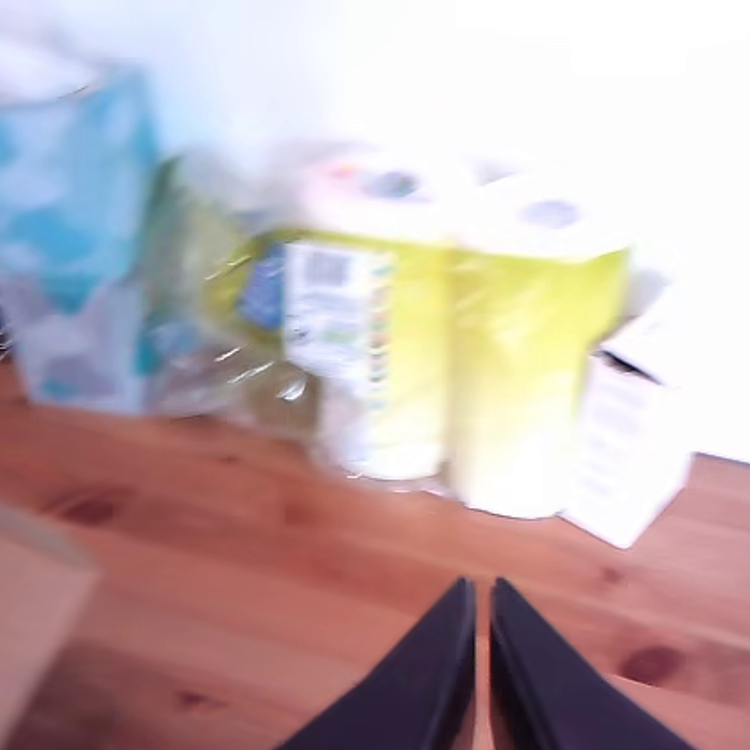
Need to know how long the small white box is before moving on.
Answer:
The longest visible dimension of the small white box is 17.2 centimetres.
